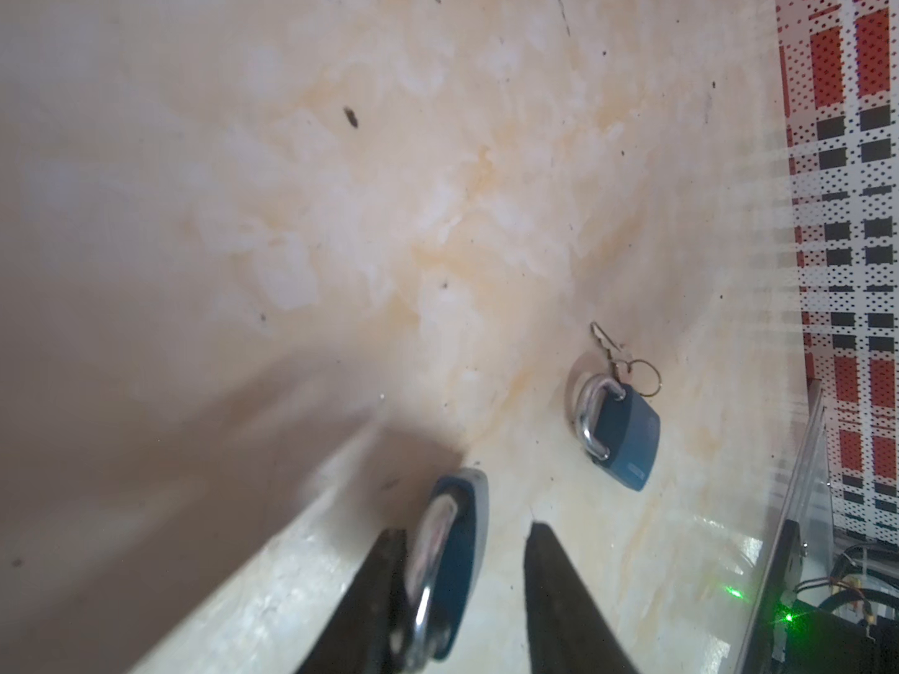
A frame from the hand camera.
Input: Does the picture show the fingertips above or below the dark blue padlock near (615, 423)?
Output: Below
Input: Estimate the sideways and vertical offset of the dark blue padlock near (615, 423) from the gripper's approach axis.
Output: Right 2.7 inches, then down 1.5 inches
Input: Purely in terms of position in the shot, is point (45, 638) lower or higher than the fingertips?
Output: Lower
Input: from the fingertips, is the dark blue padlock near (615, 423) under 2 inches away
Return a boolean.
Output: False
